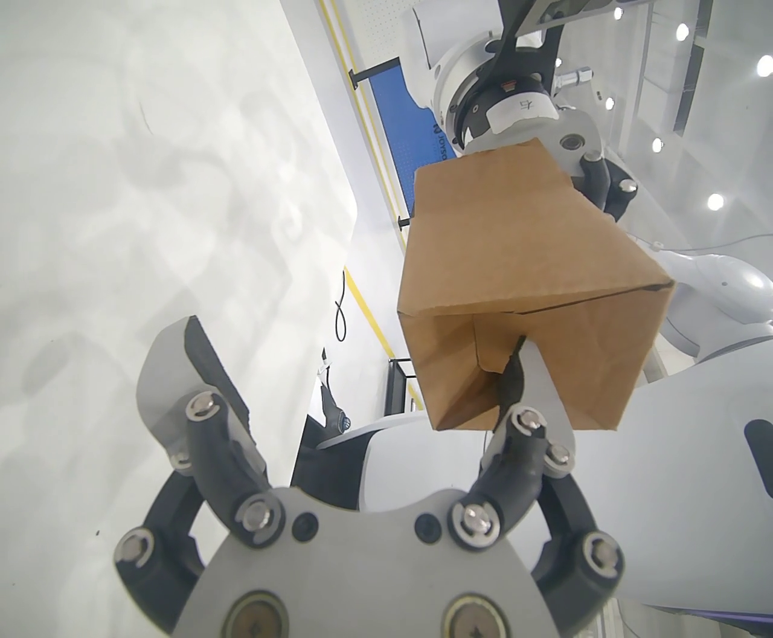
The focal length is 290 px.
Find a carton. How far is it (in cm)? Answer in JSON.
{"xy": [519, 254], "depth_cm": 10.3}
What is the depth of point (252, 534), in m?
0.053
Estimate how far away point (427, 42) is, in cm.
20.5
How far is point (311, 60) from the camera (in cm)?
179.2
